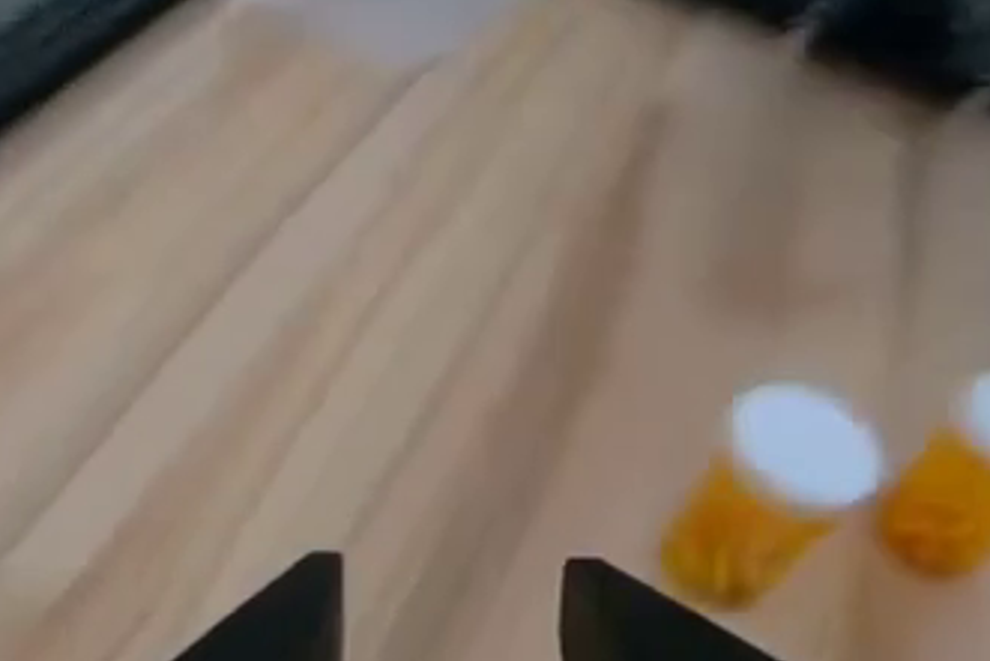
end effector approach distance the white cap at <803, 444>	17 cm.
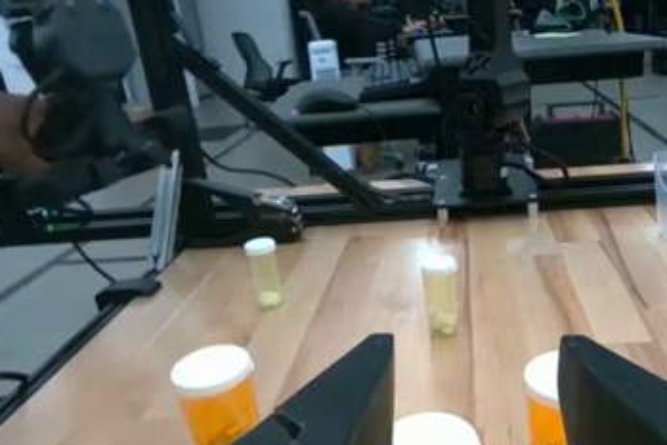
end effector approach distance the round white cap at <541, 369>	18 cm.
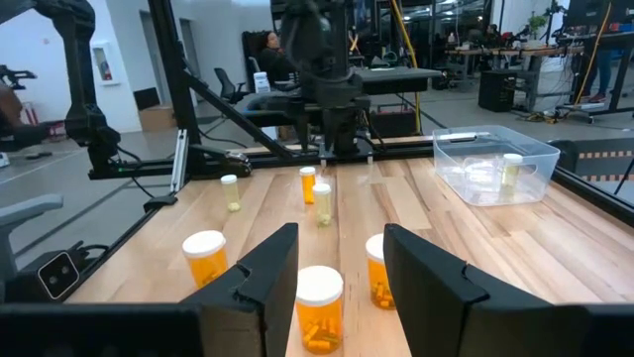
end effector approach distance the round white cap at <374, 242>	18 cm.
